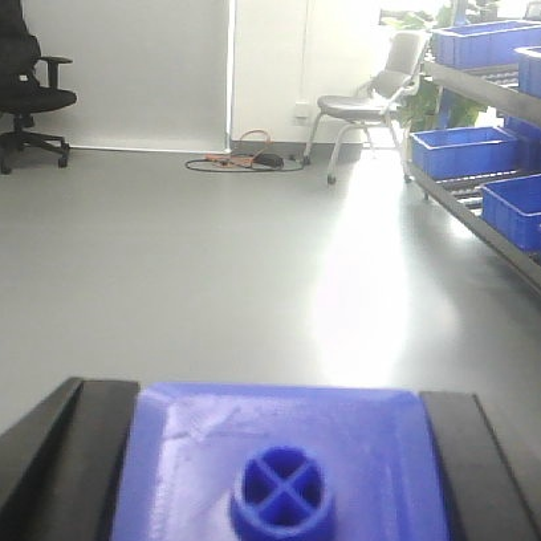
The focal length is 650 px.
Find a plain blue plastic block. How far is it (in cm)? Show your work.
Position in the image: (288, 503)
Endpoints: (116, 509), (443, 509)
Apparent size = 443 − 116 = 327 px
Real size ≈ 4.2 cm
Distance from the camera = focal length × real size ÷ apparent size = 650 × 4.2 ÷ 327 = 8.3 cm
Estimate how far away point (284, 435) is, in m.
0.09
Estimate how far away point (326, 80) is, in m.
4.01
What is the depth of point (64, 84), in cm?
393.8
